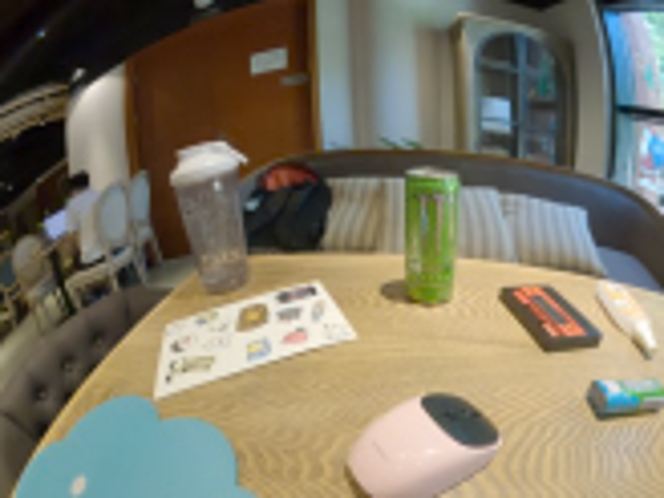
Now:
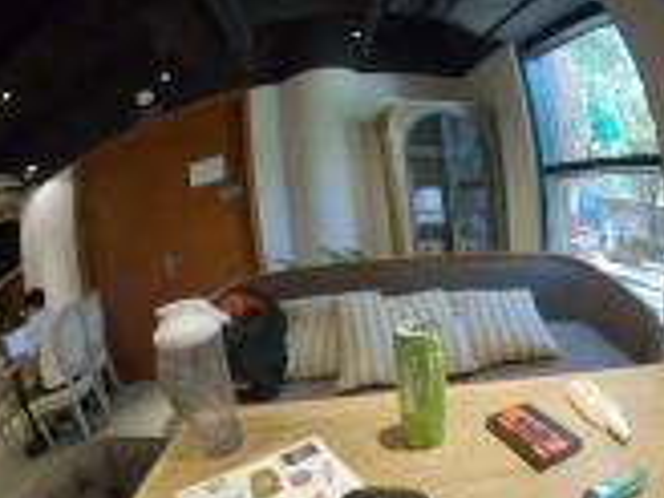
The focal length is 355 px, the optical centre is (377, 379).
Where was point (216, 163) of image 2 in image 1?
[279, 54]
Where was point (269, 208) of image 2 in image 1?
[331, 97]
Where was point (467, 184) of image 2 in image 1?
[539, 105]
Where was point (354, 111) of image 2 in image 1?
[426, 19]
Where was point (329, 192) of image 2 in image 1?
[395, 88]
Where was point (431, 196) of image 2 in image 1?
[500, 106]
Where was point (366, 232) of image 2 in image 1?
[430, 130]
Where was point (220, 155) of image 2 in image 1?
[284, 47]
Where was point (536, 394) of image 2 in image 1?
[563, 284]
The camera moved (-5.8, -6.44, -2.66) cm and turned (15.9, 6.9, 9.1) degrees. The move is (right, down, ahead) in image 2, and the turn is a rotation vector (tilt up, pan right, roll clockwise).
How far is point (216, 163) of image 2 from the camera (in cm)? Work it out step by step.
Match in image 1: (279, 54)
Lens distortion: too large to triangulate
Depth ≈ 231.5 cm
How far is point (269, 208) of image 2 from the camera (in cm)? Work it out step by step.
Match in image 1: (331, 97)
Lens distortion: too large to triangulate
Depth ≈ 248.0 cm
